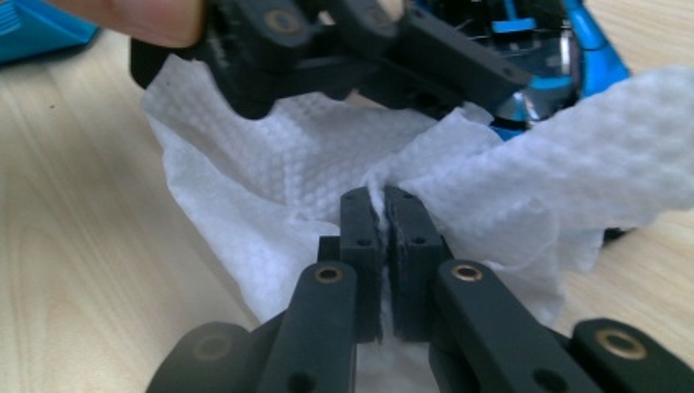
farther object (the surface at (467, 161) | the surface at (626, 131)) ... the surface at (467, 161)
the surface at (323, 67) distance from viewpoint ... 69 mm
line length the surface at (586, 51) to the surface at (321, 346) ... 122 mm
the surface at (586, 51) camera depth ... 112 mm
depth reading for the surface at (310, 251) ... 100 mm
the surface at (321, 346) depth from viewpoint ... 49 mm
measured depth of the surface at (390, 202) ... 85 mm
